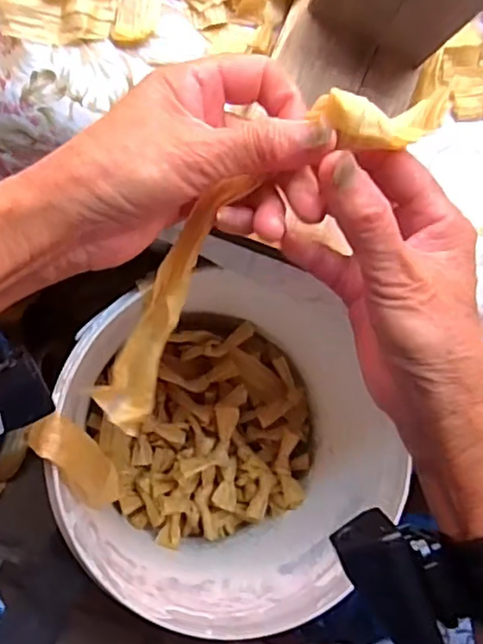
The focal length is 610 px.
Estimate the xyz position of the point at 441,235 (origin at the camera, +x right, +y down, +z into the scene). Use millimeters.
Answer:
(83, -36, 263)

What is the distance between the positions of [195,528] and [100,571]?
0.216m

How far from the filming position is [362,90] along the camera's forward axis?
0.363 metres

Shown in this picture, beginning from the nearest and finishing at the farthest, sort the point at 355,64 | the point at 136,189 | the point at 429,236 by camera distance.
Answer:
1. the point at 136,189
2. the point at 429,236
3. the point at 355,64

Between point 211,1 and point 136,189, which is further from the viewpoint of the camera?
point 211,1

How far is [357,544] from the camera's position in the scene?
27.7cm

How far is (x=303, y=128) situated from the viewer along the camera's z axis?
240 mm

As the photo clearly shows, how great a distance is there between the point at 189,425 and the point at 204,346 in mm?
82

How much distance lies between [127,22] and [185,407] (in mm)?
379

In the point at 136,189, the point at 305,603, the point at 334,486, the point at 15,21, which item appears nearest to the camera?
the point at 136,189

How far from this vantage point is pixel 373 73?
14.47 inches

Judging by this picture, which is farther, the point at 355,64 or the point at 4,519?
the point at 4,519

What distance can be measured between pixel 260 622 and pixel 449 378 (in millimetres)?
270

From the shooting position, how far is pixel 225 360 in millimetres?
614

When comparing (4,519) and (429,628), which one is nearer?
(429,628)

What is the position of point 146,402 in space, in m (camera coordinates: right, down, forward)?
(-0.044, 0.037, 0.282)

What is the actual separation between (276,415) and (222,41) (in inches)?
14.37

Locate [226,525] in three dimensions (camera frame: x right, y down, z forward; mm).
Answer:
(-16, 205, 620)

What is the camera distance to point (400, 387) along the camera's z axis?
26.1cm

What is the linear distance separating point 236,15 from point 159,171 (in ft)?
0.603

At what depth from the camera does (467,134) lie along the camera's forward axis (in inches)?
15.16

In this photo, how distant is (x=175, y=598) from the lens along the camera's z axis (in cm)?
46.0

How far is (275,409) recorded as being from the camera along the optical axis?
0.615m
